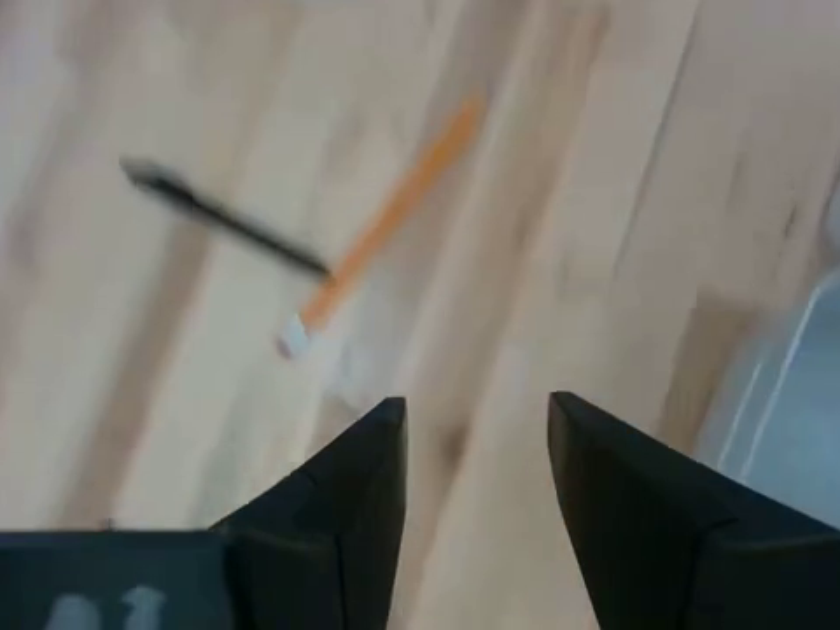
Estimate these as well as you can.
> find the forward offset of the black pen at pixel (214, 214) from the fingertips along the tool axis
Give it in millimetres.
236 mm.
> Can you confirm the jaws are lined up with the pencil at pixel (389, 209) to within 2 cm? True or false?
False.
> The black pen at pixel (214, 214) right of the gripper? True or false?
False.
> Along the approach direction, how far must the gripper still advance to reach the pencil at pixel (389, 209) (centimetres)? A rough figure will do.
23 cm.
